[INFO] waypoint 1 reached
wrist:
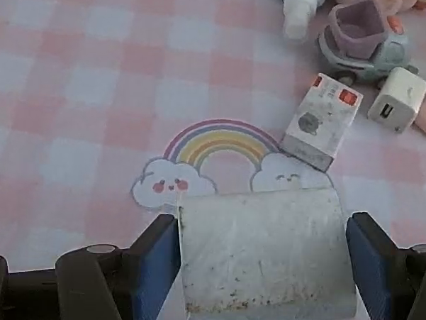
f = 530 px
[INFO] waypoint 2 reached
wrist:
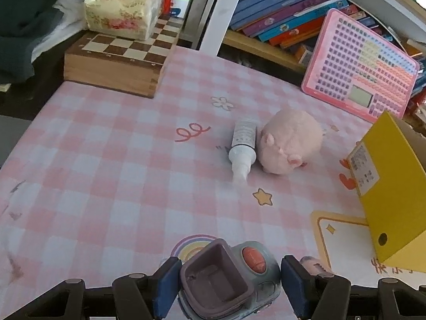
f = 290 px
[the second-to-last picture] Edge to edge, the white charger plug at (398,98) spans 1.0 inches.
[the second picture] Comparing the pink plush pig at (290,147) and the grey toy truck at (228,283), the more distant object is the pink plush pig.
